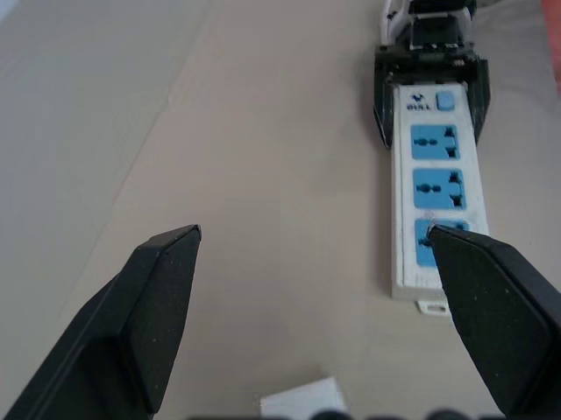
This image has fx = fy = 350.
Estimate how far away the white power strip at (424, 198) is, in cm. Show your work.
Actual span ≈ 5.9 cm
Edges: (393, 199), (483, 198)
Span in pixels = √((483 − 393)² + (199 − 198)²) = 90 px
Depth = focal length × actual span / span in pixels = 350 × 5.9 / 90 = 22.9 cm
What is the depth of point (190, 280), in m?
0.096
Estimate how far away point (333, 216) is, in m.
0.283
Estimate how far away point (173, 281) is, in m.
0.079
